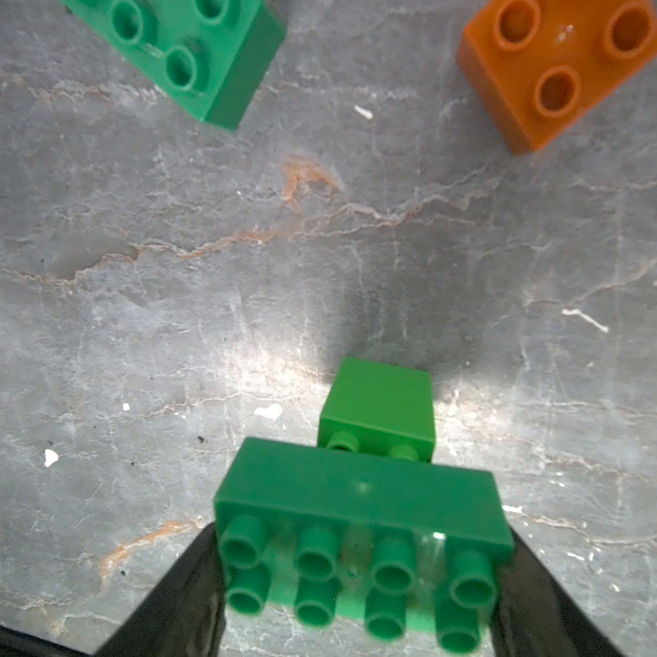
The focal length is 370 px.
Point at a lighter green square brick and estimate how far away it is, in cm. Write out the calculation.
Location: (378, 403)
Edges: (326, 400), (434, 417)
Size in pixels = √((434 - 326)² + (417 - 400)²) = 109 px
Physical size ≈ 3.1 cm
Depth = focal length · physical size / size in pixels = 370 · 3.1 / 109 = 10.5 cm
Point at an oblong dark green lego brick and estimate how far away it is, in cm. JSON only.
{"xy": [364, 499], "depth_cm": 8.1}
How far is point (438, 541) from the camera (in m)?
0.08
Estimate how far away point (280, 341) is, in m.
0.14
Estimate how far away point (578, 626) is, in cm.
6.1
